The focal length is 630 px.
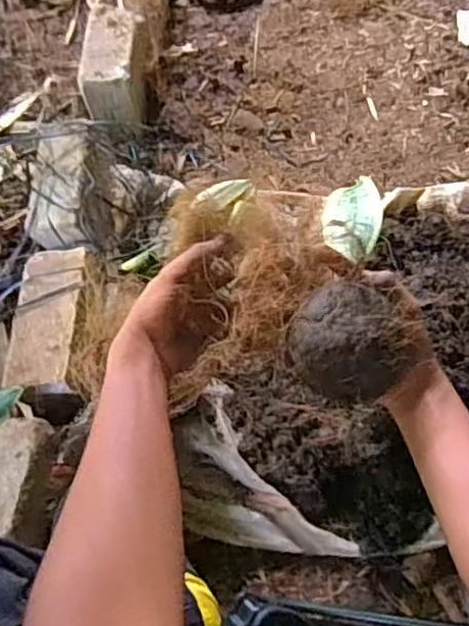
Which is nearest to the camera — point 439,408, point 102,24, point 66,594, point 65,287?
point 66,594

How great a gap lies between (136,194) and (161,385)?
1.603 ft

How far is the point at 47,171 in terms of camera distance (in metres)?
0.881

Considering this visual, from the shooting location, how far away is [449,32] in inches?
44.68

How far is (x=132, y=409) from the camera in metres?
0.456

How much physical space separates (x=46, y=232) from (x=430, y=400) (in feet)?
1.883

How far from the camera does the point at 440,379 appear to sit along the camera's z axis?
0.529m

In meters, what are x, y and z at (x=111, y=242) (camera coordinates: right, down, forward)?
(-0.165, -0.101, 0.895)

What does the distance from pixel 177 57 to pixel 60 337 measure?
0.625 m

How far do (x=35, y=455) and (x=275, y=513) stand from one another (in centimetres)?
28.2

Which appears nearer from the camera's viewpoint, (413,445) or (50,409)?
(413,445)

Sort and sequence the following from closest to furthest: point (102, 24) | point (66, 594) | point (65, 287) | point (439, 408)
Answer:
point (66, 594)
point (439, 408)
point (65, 287)
point (102, 24)

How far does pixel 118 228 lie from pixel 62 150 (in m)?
0.135

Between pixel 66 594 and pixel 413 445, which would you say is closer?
pixel 66 594

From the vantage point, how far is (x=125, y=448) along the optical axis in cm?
42.1

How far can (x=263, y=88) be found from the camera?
1111mm

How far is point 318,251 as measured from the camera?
1.736ft

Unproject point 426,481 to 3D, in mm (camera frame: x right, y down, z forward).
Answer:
(156, 134, 500)

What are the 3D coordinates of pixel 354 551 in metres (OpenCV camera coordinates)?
(0.143, 0.275, 0.740)

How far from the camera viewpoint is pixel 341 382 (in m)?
0.485

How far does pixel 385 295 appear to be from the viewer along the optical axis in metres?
0.510

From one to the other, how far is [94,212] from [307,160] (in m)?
0.367
